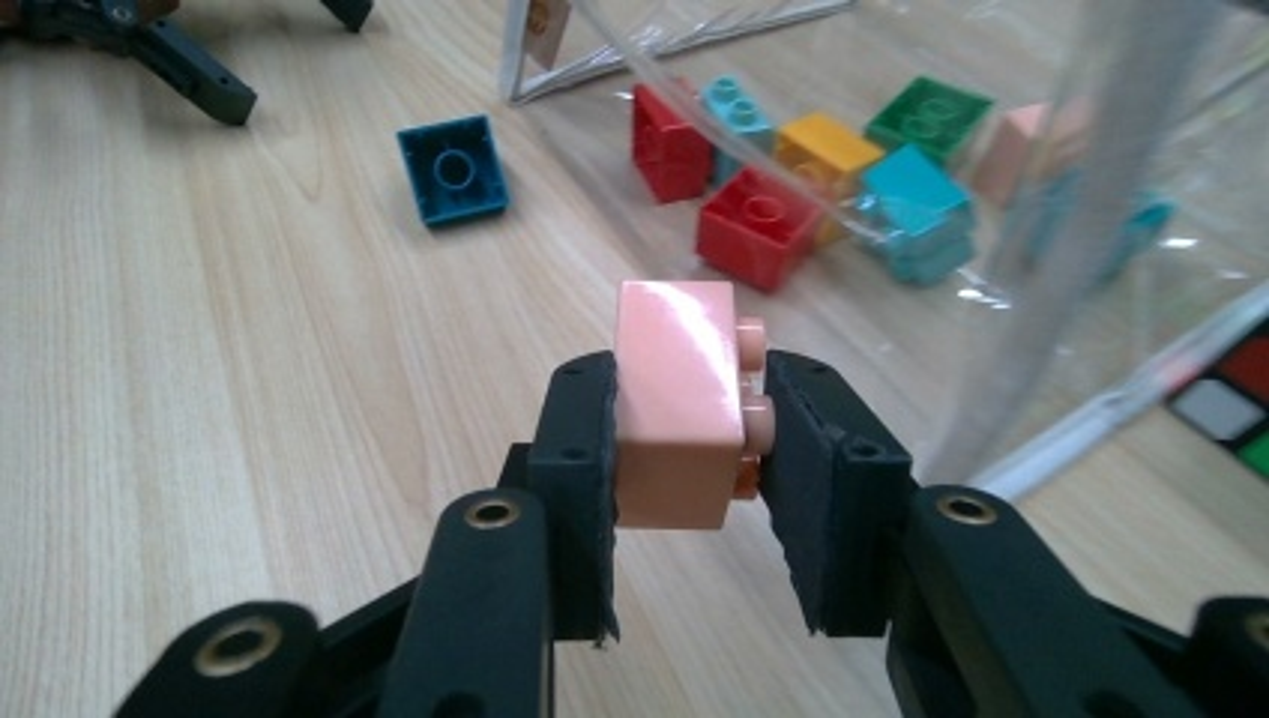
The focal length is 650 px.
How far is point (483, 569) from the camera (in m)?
0.061
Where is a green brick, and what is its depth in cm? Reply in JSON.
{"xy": [932, 118], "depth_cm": 24.2}
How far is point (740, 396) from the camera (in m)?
0.096
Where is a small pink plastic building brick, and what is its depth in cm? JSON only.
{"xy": [692, 417], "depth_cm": 9.3}
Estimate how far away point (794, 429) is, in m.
0.086
